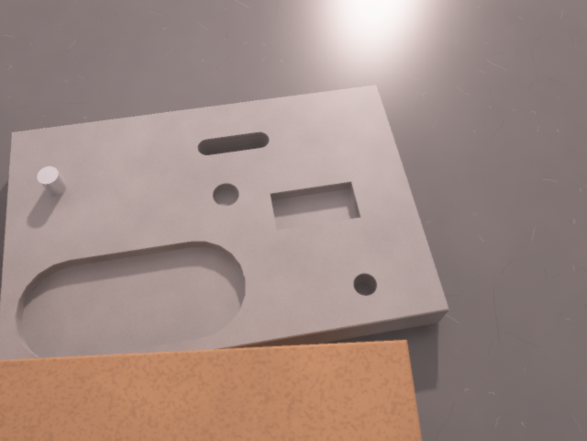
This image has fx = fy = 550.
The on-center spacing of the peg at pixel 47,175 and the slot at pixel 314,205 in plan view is 12.5 cm.
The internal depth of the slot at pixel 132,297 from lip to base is 0.6 cm.
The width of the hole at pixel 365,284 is 1.1 cm.
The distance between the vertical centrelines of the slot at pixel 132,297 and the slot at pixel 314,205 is 9.3 cm.
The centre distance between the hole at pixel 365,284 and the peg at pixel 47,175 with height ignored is 15.4 cm.
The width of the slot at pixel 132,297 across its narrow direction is 4.6 cm.
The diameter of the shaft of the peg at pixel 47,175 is 1.0 cm.
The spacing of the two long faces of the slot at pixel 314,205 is 2.0 cm.
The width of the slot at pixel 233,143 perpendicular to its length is 1.0 cm.
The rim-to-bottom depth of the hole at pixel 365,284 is 1.2 cm.
